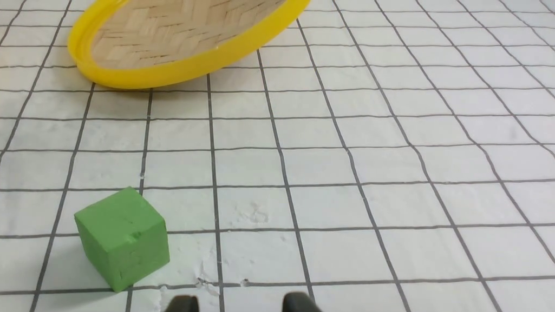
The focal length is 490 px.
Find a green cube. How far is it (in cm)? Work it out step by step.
Pixel: (123, 238)
Endpoints: (101, 199), (148, 274)
Span in pixels = √((148 − 101)² + (274 − 199)²) = 89 px
Real span ≈ 4.7 cm
Depth = focal length × real span ÷ span in pixels = 490 × 4.7 ÷ 89 = 25.9 cm
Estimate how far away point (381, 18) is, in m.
0.512
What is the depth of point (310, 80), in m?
0.419
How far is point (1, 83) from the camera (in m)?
0.407
